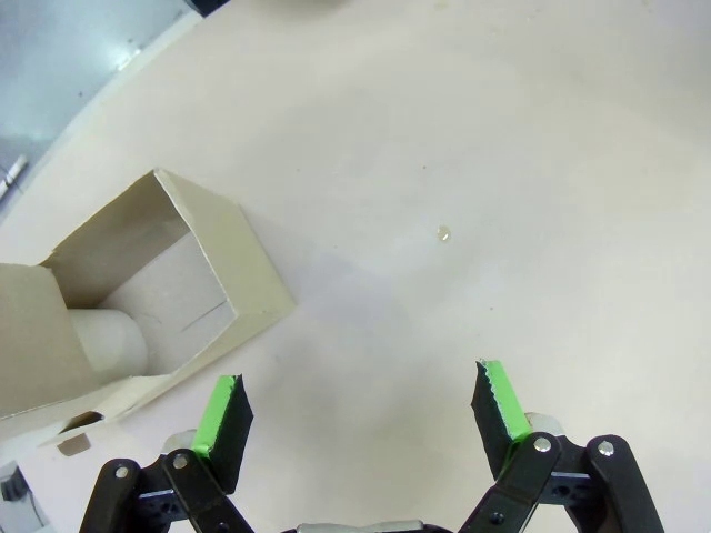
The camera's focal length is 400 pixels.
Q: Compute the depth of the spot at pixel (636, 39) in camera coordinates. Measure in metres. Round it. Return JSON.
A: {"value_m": 0.22}
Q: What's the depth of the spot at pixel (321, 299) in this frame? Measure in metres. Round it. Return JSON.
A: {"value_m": 0.24}
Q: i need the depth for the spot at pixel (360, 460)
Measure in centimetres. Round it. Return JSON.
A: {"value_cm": 23}
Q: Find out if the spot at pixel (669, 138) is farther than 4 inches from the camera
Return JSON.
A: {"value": true}
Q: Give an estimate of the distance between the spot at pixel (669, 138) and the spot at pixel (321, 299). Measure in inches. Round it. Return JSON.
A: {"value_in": 11}
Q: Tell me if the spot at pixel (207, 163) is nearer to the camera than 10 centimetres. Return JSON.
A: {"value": false}
